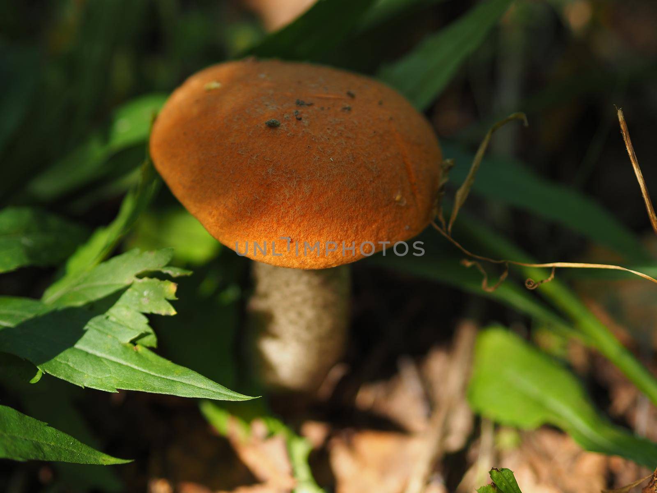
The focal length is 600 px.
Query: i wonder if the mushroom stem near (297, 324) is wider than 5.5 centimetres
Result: no
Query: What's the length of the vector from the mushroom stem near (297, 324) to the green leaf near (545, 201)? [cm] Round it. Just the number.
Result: 9
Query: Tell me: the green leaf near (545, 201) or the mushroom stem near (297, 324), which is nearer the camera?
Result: mushroom stem
